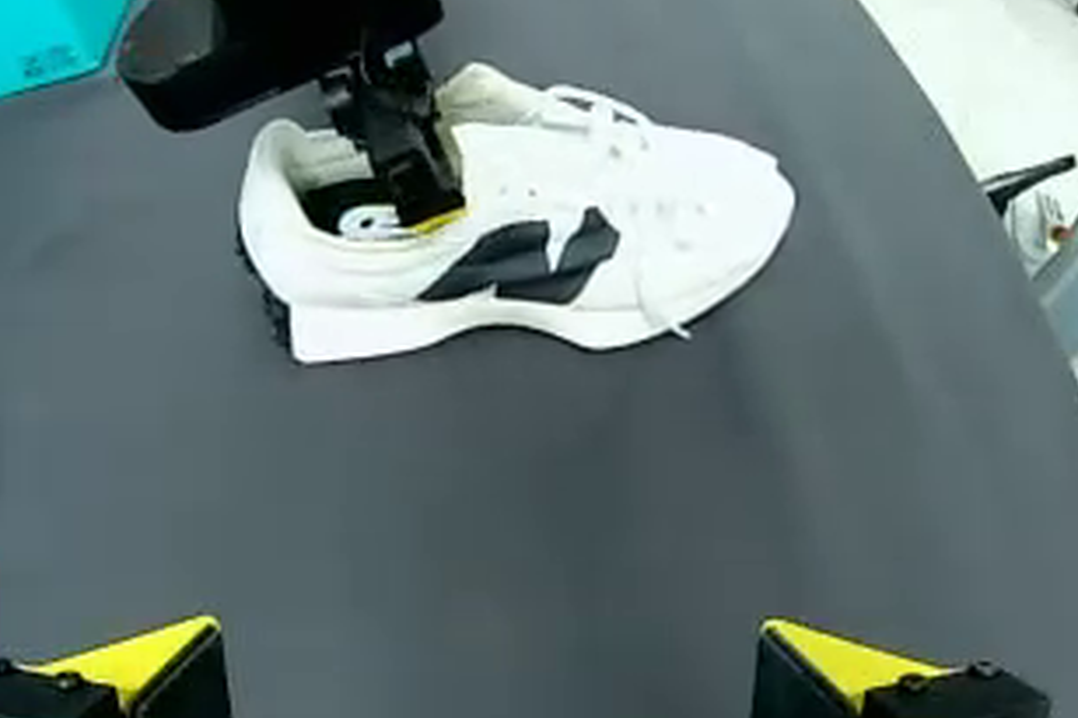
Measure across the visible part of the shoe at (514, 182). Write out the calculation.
Real size ≈ 12.1 cm
Edge pixels: (510, 83), (522, 328)
Size in the image = √((522 - 510)² + (328 - 83)²) = 245 px
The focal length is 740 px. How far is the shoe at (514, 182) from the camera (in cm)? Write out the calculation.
Distance = focal length · real size / size in the image = 740 · 12.1 / 245 = 36.5 cm
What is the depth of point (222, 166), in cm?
45.3
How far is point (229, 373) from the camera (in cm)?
37.8
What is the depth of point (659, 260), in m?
0.356
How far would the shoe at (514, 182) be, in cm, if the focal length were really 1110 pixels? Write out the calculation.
Distance = focal length · real size / size in the image = 1110 · 12.1 / 245 = 54.8 cm
